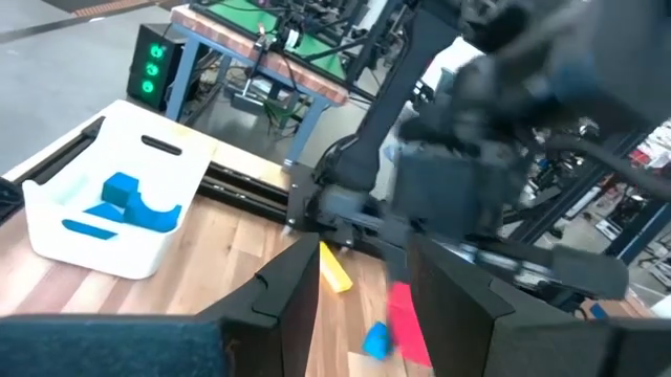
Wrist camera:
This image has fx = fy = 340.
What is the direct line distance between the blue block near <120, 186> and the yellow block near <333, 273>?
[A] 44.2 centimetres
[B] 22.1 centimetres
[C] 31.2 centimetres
C

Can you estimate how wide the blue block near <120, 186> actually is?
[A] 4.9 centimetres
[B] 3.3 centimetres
B

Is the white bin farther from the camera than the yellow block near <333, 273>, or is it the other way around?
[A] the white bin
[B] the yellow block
B

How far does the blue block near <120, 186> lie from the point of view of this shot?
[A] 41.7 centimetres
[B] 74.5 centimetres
A

